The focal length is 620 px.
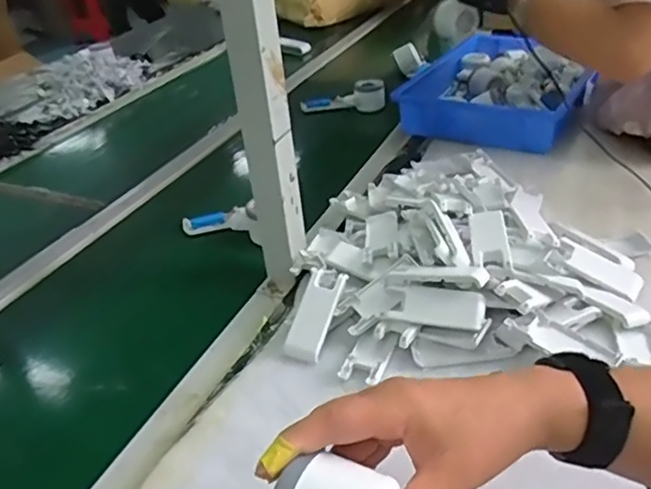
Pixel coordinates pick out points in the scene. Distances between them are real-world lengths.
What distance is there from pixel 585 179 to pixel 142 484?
67.5 centimetres

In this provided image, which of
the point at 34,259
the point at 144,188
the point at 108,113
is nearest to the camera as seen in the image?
the point at 34,259

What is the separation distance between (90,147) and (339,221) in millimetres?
653

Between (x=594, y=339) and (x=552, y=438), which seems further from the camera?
(x=594, y=339)

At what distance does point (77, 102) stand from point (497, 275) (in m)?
0.999

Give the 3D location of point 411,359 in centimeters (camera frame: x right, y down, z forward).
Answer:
(8.5, 11.4, 62.2)

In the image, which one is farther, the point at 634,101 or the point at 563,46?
the point at 634,101

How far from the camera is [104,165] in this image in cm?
127.0

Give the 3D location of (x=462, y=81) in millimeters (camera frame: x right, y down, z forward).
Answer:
(258, -307, 1175)

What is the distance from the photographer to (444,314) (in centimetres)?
62.8

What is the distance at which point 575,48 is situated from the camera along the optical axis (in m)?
0.750

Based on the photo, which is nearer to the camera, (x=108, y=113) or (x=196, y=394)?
(x=196, y=394)

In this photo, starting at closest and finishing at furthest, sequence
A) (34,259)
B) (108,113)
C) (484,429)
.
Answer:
(484,429)
(34,259)
(108,113)

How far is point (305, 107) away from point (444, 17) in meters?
0.357

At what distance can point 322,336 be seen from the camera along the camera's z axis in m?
0.639

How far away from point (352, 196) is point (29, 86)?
0.921m

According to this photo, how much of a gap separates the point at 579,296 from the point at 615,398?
317 mm

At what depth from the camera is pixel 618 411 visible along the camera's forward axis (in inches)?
13.12

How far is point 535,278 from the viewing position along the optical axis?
2.097 feet

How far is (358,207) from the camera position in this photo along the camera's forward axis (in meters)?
0.820

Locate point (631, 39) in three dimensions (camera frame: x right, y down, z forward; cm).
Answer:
(34.7, -23.3, 70.7)

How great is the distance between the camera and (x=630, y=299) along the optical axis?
0.658 meters

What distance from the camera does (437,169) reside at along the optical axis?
918 millimetres
